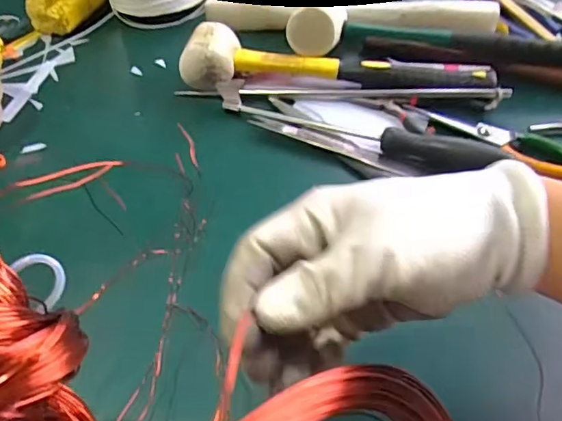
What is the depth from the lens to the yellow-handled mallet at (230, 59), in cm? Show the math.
Opposite edges: (180, 75), (490, 78)
Real size parallel to the image plane: about 28.5 cm
Size in pixels = sqrt((490 - 180)^2 + (78 - 75)^2) = 310 px
Focal length: about 540 px
Distance from the camera = focal length * real size / size in pixels = 540 * 28.5 / 310 = 49.6 cm
